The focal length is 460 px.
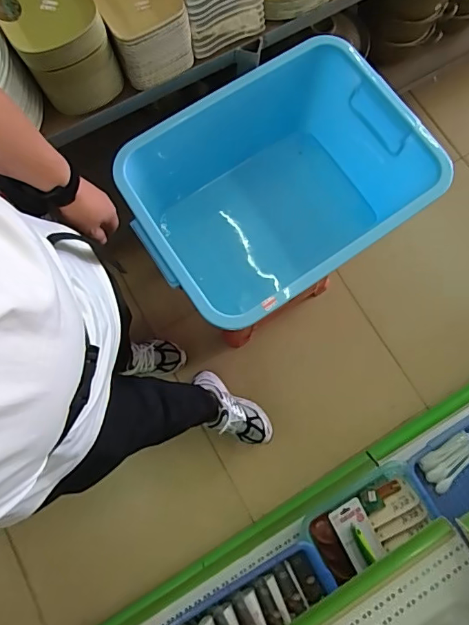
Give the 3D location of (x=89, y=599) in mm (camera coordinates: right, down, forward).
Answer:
(-375, 724, 1293)

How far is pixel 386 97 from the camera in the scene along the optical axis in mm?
780

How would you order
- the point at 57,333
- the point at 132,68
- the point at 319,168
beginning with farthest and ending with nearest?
the point at 319,168, the point at 132,68, the point at 57,333

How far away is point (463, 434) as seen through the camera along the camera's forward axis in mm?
1200

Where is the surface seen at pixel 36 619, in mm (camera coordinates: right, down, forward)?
(-510, 769, 1288)

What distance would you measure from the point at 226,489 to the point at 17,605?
0.607 meters

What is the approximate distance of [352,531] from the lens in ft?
3.690

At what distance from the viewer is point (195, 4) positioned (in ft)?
2.137

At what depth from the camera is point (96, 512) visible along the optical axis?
1.386 metres

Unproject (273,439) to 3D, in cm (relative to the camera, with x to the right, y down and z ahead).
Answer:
(11.1, 34.7, 136.5)

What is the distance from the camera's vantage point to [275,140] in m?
0.982

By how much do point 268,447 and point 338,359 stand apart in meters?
0.327

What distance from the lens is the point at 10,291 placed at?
31.9 cm

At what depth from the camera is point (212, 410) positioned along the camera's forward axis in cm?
124.4

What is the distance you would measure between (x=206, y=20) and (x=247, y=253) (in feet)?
1.691

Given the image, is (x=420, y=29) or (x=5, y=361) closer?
(x=5, y=361)

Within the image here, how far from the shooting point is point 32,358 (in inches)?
13.47

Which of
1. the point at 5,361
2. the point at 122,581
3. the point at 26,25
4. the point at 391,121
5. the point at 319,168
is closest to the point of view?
the point at 5,361

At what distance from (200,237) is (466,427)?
31.67 inches

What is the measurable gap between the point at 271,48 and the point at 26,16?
0.409 metres

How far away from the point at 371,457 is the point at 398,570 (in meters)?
0.392

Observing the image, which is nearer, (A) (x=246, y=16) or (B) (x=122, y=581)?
(A) (x=246, y=16)

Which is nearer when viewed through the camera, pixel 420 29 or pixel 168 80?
pixel 168 80
